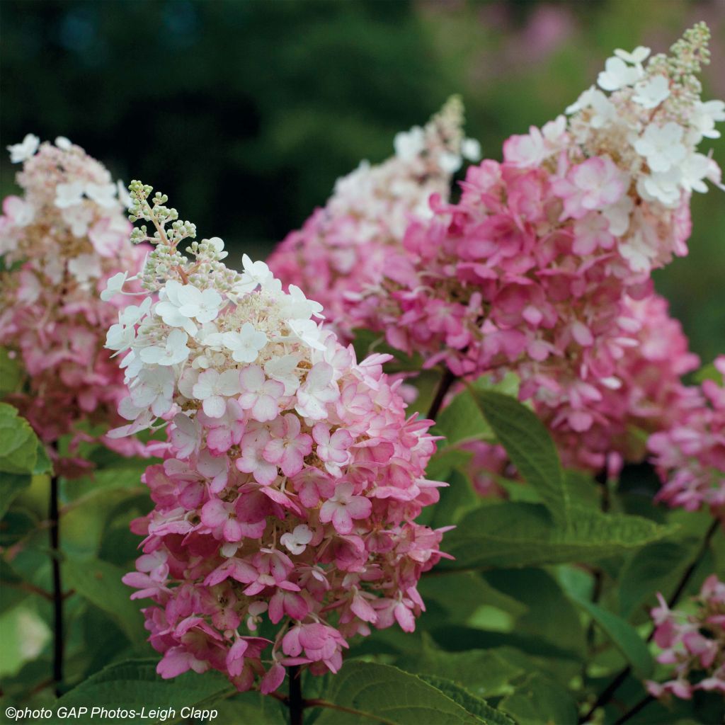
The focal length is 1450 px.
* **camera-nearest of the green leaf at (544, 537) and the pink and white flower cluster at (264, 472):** The pink and white flower cluster
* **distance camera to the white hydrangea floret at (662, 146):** 81 centimeters
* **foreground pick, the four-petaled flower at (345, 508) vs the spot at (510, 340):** The four-petaled flower at (345, 508)
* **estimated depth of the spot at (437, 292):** 85 centimeters
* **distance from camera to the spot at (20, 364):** 88 centimeters
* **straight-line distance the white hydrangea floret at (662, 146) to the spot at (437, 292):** 15 centimeters
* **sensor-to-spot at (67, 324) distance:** 88 centimeters
